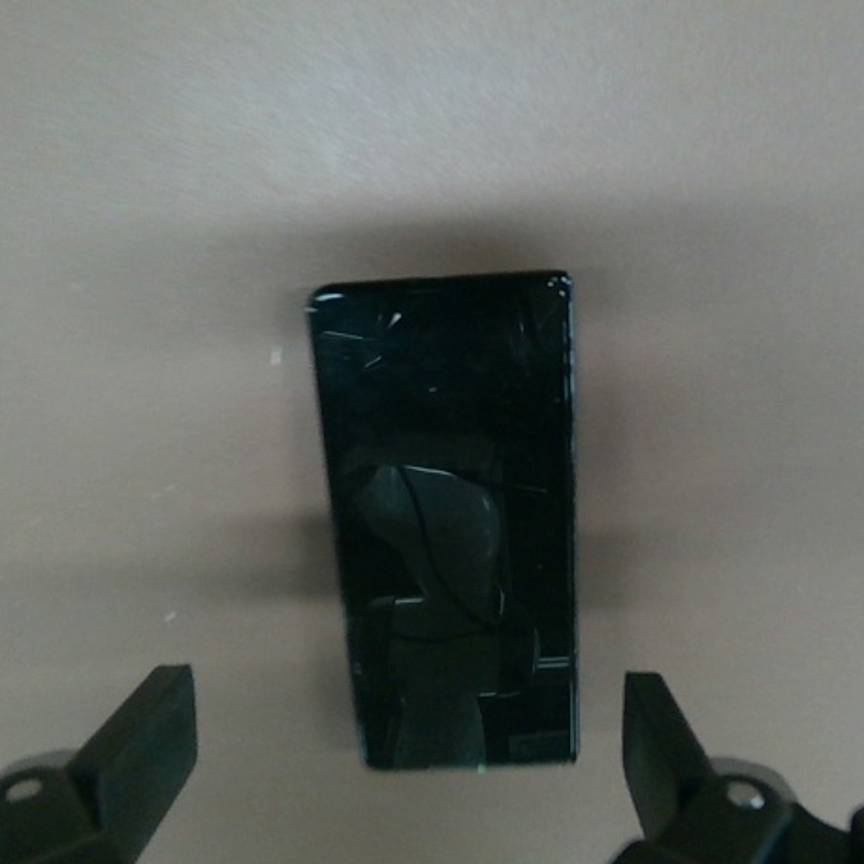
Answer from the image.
<question>What's the along-axis gap between the gripper tips and the phone at pixel (447, 512)? Report lengths in centimeters. Roughly is fine.</question>
<answer>around 4 centimeters</answer>
<question>In this wrist-cam shot, should you move up or down to point straight at the phone at pixel (447, 512)?</question>
<answer>up</answer>
